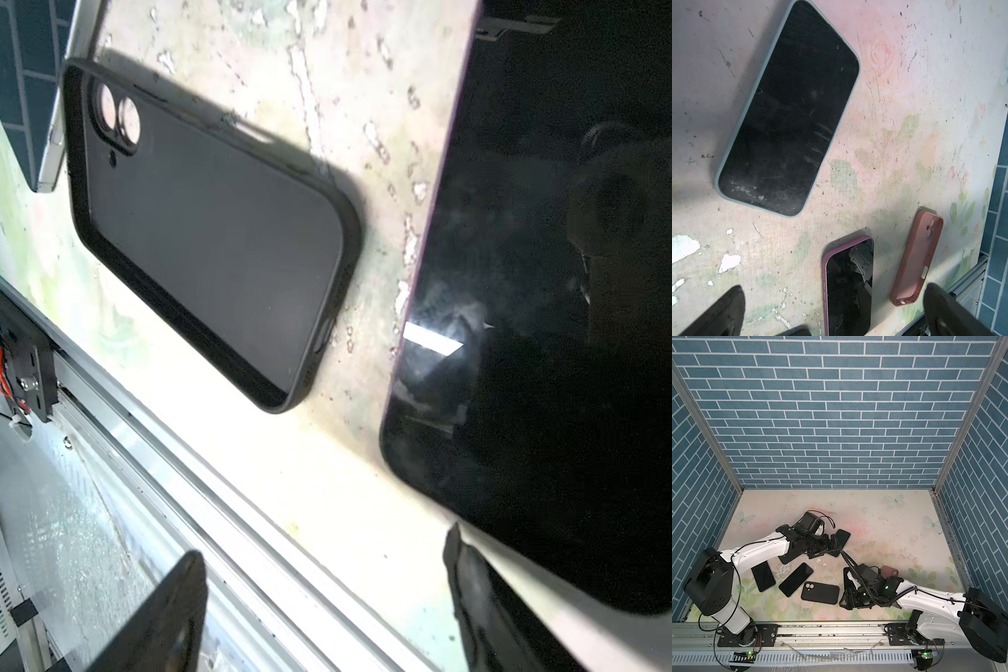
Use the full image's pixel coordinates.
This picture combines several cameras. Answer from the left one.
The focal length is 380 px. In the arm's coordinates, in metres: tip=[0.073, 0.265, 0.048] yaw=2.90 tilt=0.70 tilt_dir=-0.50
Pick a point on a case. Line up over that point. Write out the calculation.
Case: pixel (209, 243)
Where the gripper would land: (388, 494)
Offset right in the picture ≈ -0.072 m
Offset up in the picture ≈ 0.070 m
Picture right, in the arm's axes = (cos(yaw), sin(yaw)) = (cos(2.90), sin(2.90)) = (-0.971, 0.239)
Picture up, in the arm's axes = (-sin(yaw), cos(yaw)) = (-0.239, -0.971)
Move = offset right × picture right + offset up × picture up = -0.072 × (-0.971, 0.239) + 0.070 × (-0.239, -0.971) = (0.053, -0.085) m
Target = tip + move = (0.073, 0.265) + (0.053, -0.085) = (0.126, 0.180) m
Length of the move = √(0.053² + (-0.085)²) = 0.100 m
Lined up before moving (within 0.02 m)? 0.100 ≥ 0.02, so no
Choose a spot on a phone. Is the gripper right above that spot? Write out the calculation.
Phone: pixel (621, 349)
Where the gripper would land: (388, 494)
Offset right in the picture ≈ 0.049 m
Offset up in the picture ≈ 0.055 m
Picture right, in the arm's axes = (cos(yaw), sin(yaw)) = (cos(2.90), sin(2.90)) = (-0.971, 0.239)
Picture up, in the arm's axes = (-sin(yaw), cos(yaw)) = (-0.239, -0.971)
Move = offset right × picture right + offset up × picture up = 0.049 × (-0.971, 0.239) + 0.055 × (-0.239, -0.971) = (-0.061, -0.042) m
Target = tip + move = (0.073, 0.265) + (-0.061, -0.042) = (0.012, 0.223) m
Length of the move = √((-0.061)² + (-0.042)²) = 0.074 m
Lined up (within 0.02 m)? 0.074 ≥ 0.02, so no
